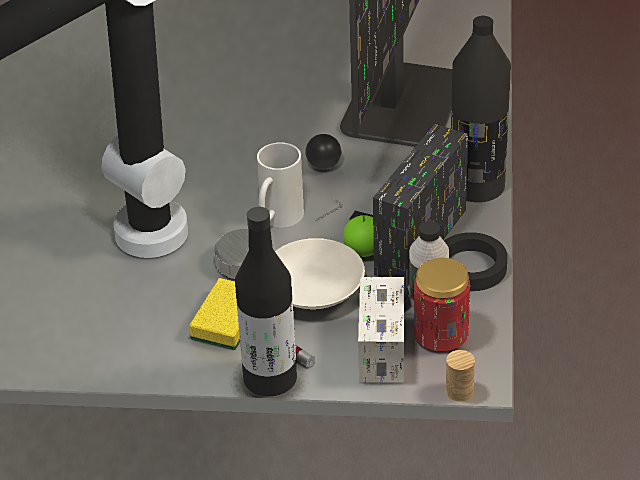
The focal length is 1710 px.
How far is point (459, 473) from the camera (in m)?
3.518
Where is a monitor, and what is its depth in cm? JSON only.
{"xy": [403, 83], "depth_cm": 290.2}
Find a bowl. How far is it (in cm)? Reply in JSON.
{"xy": [321, 272], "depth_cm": 257.6}
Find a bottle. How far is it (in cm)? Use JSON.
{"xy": [482, 109], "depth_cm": 257.7}
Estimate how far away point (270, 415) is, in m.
3.659
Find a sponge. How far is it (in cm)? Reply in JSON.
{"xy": [218, 317], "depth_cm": 247.2}
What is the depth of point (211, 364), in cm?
244.1
